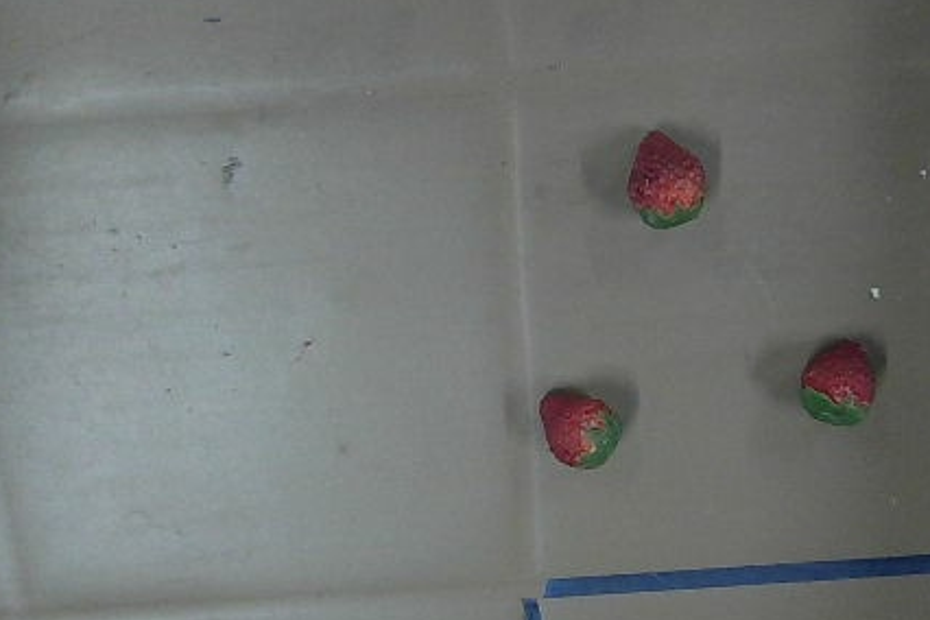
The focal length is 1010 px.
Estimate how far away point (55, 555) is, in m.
0.474
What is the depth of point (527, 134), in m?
0.426
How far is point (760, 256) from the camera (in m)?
0.441
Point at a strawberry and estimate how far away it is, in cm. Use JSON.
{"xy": [666, 182], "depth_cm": 40.4}
